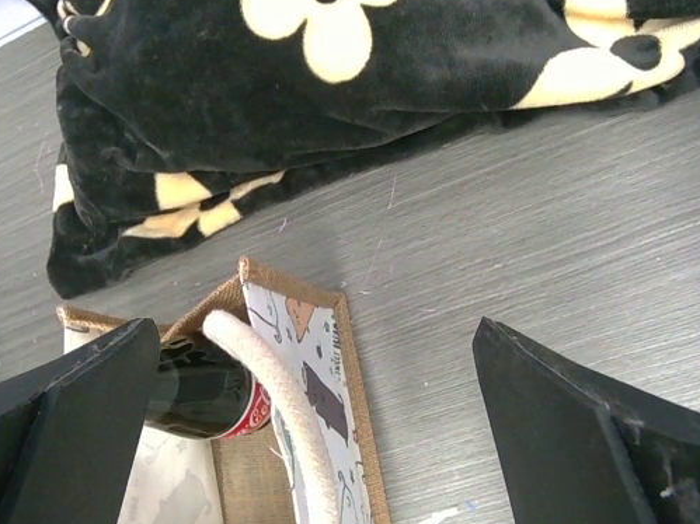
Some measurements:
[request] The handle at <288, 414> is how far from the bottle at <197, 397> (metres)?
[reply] 0.10 m
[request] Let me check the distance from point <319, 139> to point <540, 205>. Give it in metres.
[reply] 0.17 m
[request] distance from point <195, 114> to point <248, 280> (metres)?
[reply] 0.14 m
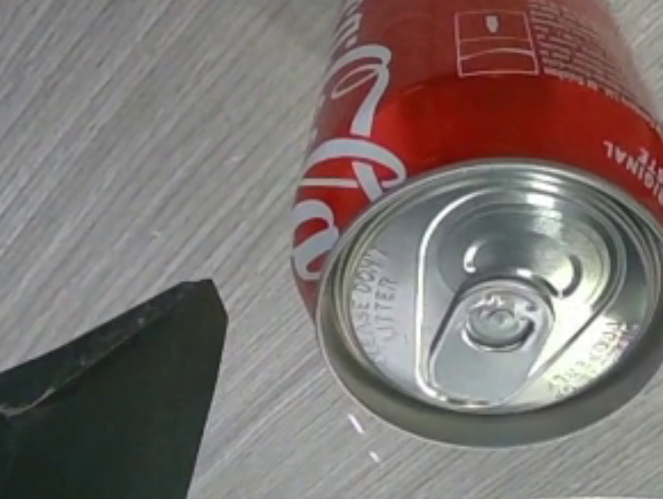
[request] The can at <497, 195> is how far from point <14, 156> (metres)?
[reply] 0.18 m
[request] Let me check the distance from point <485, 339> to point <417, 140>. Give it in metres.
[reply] 0.03 m
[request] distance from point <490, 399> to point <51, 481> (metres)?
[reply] 0.07 m
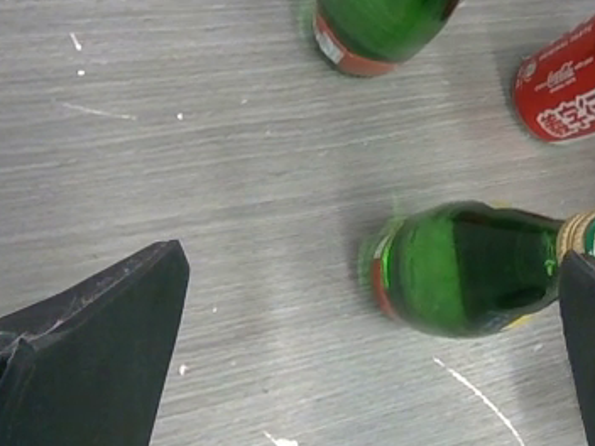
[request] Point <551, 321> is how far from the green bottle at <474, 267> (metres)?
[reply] 0.16 m
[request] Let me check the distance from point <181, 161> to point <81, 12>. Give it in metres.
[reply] 0.10 m
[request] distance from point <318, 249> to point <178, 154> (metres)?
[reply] 0.09 m
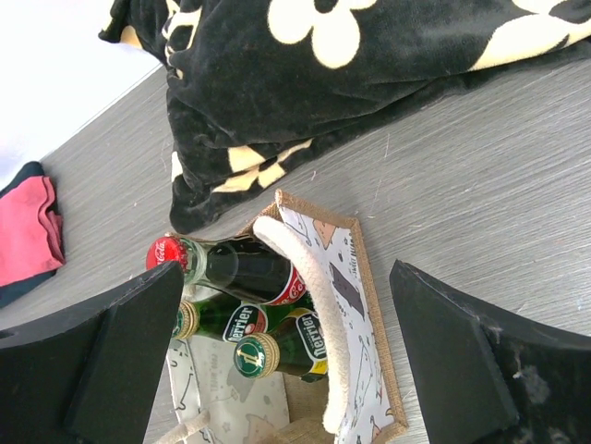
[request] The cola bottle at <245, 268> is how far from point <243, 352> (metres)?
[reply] 0.05 m
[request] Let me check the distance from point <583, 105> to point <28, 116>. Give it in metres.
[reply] 0.81 m
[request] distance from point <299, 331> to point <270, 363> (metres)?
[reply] 0.05 m
